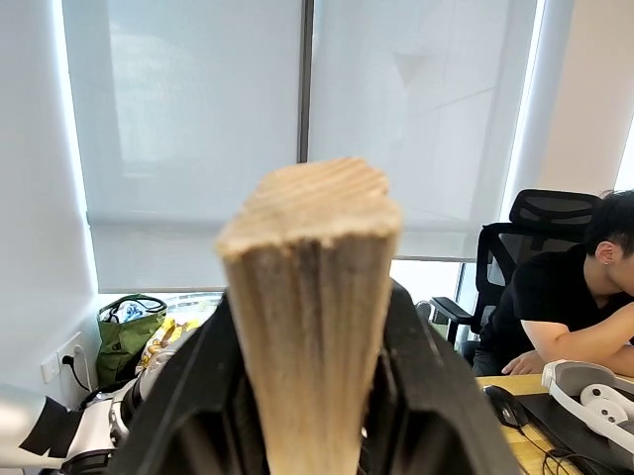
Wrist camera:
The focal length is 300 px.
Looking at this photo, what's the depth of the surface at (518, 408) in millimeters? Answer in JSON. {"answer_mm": 628}
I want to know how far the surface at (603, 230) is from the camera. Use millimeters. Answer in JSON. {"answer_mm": 780}
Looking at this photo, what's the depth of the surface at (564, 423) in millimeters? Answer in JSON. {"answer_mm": 589}
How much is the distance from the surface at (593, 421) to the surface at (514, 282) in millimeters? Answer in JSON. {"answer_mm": 479}
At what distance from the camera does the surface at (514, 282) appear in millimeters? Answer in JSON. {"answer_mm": 944}
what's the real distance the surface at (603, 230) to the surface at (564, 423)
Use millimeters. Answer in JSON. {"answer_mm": 512}
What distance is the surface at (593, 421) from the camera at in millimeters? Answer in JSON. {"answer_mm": 532}
